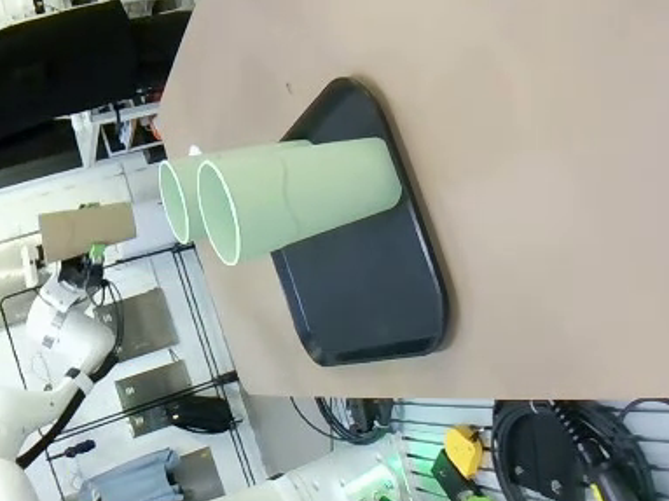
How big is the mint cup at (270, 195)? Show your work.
Physical span ≈ 16.7 cm
Opposite edges: (203, 216), (390, 158)
Span in the image = √((390 − 203)² + (216 − 158)²) = 196 px
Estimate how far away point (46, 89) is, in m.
2.172
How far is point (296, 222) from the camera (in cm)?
49.2
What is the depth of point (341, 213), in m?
0.516
